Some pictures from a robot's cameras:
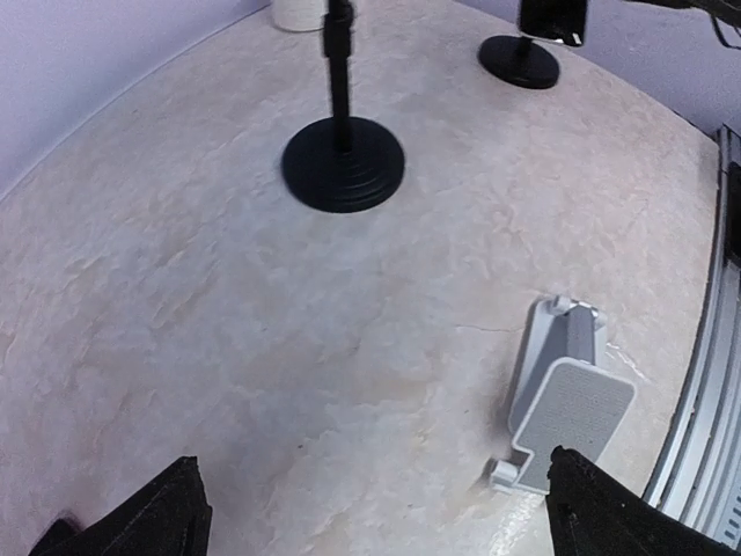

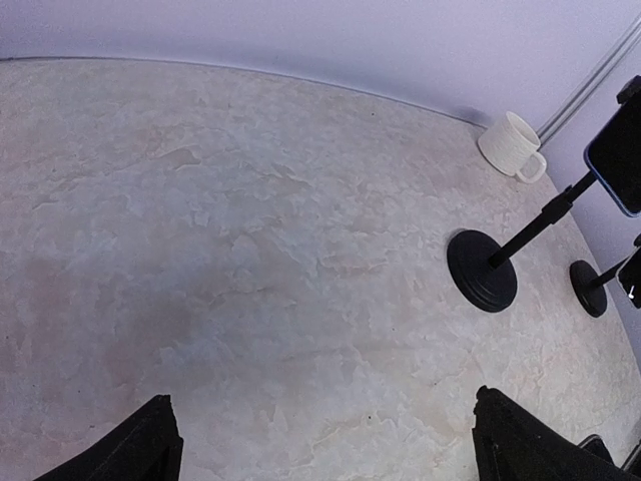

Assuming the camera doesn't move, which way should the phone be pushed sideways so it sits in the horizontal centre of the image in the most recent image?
left
